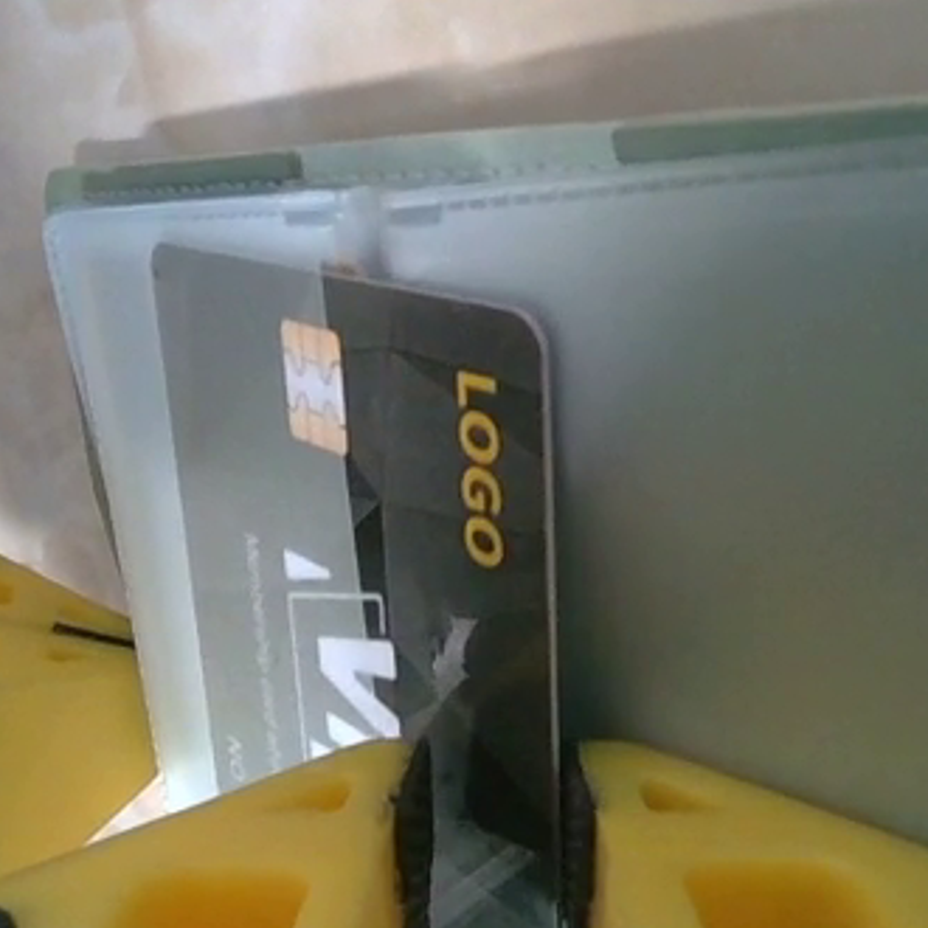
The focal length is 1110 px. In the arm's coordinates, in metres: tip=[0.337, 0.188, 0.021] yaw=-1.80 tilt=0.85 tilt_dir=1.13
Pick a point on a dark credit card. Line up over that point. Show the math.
Dark credit card: at (409, 504)
Going straight down, the gripper lands at: (500, 792)
Gap right in the picture ≈ -0.010 m
Gap up in the picture ≈ 0.023 m
Picture right, in the arm's axes = (cos(yaw), sin(yaw)) = (cos(-1.80), sin(-1.80)) = (-0.227, -0.974)
Picture up, in the arm's axes = (-sin(yaw), cos(yaw)) = (0.974, -0.227)
Move = gap right * picture right + gap up * picture up = -0.010 * (-0.227, -0.974) + 0.023 * (0.974, -0.227) = (0.025, 0.005) m
Goal = tip + move = (0.337, 0.188) + (0.025, 0.005) = (0.362, 0.193) m
Distance to move = sqrt(0.025^2 + 0.005^2) = 0.025 m
Lined up before the move (within 0.02 m)? 0.025 >= 0.02, so no
